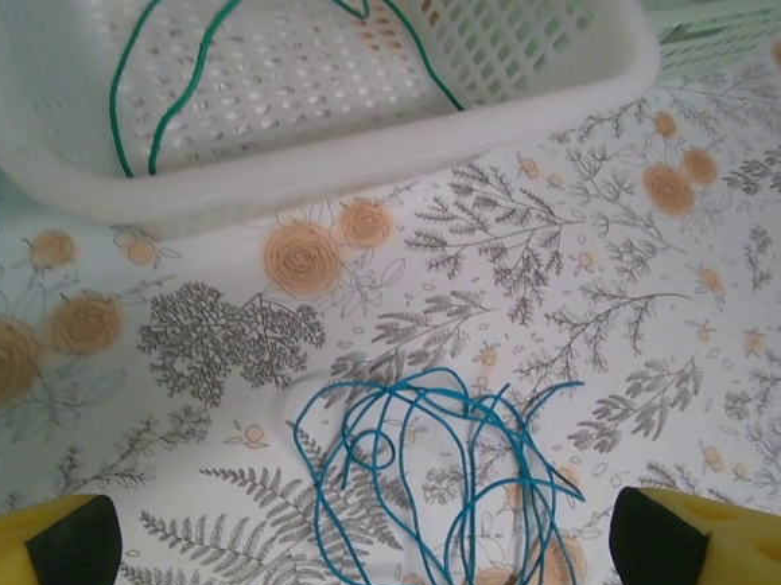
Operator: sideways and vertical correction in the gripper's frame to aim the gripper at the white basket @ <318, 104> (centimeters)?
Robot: Left 2.3 cm / up 5.5 cm
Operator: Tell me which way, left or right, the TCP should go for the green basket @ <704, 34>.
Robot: Right
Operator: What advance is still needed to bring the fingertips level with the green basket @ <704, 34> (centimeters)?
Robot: ~28.7 cm
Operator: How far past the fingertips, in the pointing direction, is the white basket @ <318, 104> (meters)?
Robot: ~0.251 m
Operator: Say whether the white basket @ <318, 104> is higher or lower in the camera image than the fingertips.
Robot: Higher
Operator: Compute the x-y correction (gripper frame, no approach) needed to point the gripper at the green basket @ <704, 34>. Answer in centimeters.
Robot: Right 20.7 cm / up 9.2 cm
